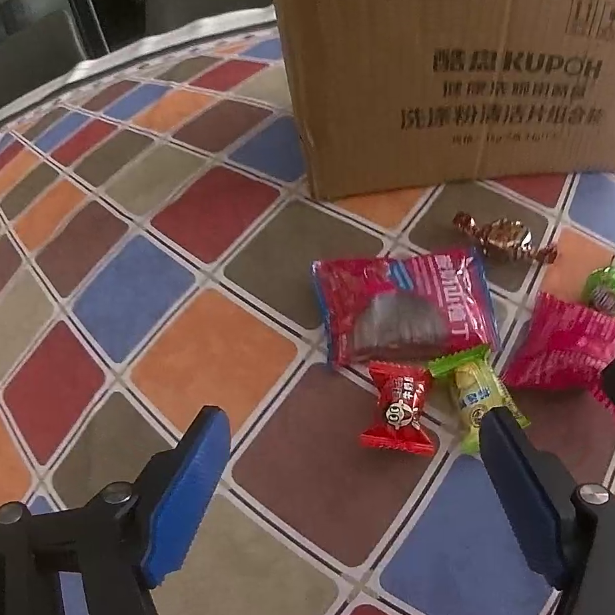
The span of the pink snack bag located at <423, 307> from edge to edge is 47 mm.
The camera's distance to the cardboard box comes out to 162 mm.
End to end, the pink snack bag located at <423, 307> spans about 79 mm.
